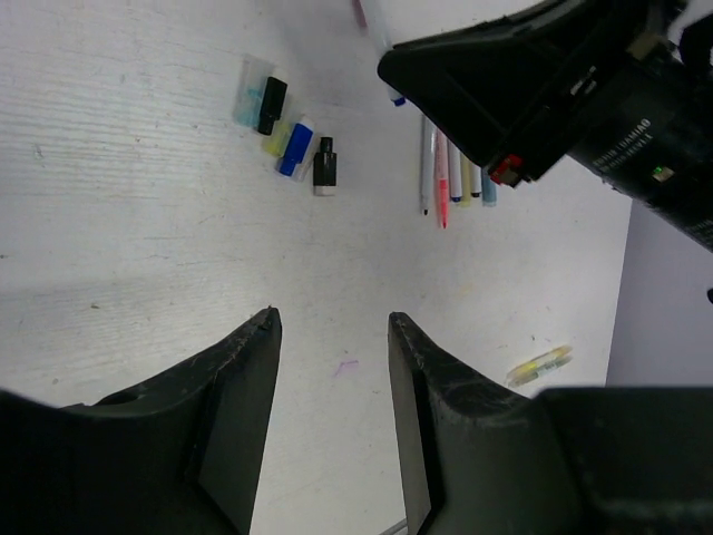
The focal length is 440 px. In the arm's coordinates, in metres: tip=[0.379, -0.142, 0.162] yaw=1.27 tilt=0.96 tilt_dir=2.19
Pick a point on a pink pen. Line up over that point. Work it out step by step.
Pink pen: pixel (441, 188)
Spot straight below the gripper: (178, 267)
Offset right in the picture: about 0.231 m
Offset up in the picture: about 0.049 m
Picture right, in the arm's axes = (cos(yaw), sin(yaw)) = (cos(1.27), sin(1.27)) = (0.296, 0.955)
Picture up, in the arm's axes = (-sin(yaw), cos(yaw)) = (-0.955, 0.296)
Move = offset right * picture right + offset up * picture up = 0.231 * (0.296, 0.955) + 0.049 * (-0.955, 0.296) = (0.022, 0.235) m
Target = tip + move = (0.379, -0.142) + (0.022, 0.235) = (0.401, 0.093) m
Distance to move = sqrt(0.022^2 + 0.235^2) = 0.236 m
Lined up before moving (within 0.02 m)? 0.236 >= 0.02, so no
